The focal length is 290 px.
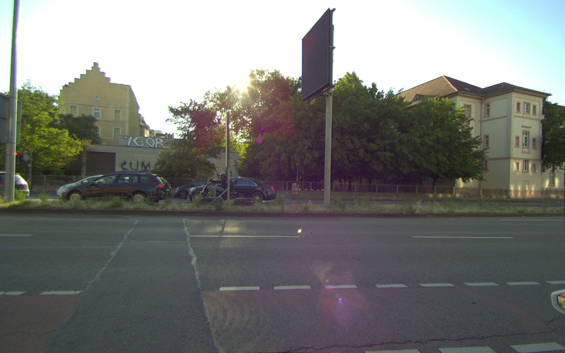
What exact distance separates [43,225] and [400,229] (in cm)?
945

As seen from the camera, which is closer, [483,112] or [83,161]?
[83,161]

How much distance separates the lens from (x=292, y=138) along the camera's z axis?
29572 millimetres

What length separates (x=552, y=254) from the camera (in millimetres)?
5951

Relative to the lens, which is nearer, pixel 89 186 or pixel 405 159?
pixel 89 186

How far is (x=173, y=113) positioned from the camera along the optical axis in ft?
91.5

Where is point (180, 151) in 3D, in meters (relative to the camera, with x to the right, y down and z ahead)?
(-9.45, -2.32, 26.27)

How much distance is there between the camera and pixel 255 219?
29.8ft

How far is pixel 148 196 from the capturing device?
1121cm

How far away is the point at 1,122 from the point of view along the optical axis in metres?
10.3

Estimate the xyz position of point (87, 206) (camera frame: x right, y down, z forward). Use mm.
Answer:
(-6540, 891, 9620)

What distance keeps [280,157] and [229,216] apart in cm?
1679

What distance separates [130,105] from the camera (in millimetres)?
60451

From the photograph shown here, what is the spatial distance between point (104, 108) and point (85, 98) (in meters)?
3.58

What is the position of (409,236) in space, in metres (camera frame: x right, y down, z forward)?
(3.16, 1.40, 7.31)

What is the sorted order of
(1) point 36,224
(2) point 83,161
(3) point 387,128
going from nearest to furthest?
(1) point 36,224 < (3) point 387,128 < (2) point 83,161

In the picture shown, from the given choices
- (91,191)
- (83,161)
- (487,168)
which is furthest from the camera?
(487,168)

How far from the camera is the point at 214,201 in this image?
33.3 feet

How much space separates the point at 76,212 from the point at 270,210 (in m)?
6.36

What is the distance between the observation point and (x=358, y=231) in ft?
25.7

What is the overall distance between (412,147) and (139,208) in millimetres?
24475

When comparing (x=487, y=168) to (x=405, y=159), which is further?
(x=487, y=168)

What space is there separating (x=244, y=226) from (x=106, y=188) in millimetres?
8240
